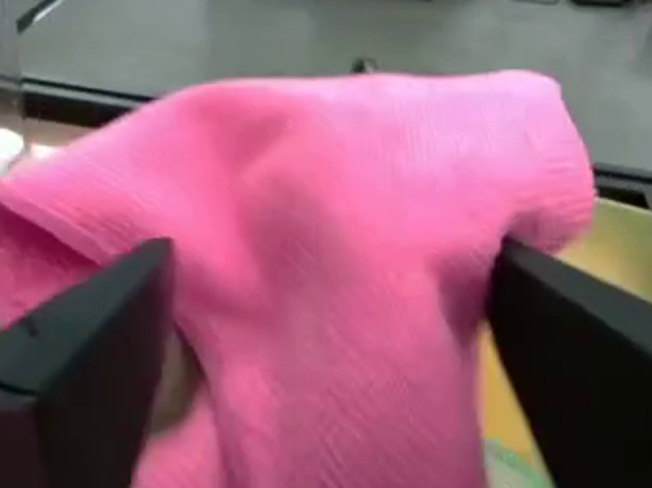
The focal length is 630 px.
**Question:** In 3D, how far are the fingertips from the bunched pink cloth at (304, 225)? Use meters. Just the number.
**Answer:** 0.012

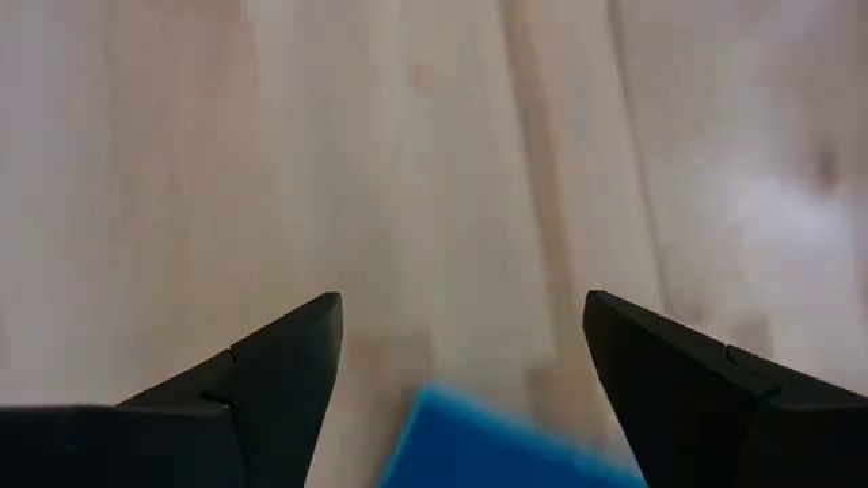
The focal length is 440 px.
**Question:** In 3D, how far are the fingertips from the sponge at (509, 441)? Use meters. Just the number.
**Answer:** 0.074

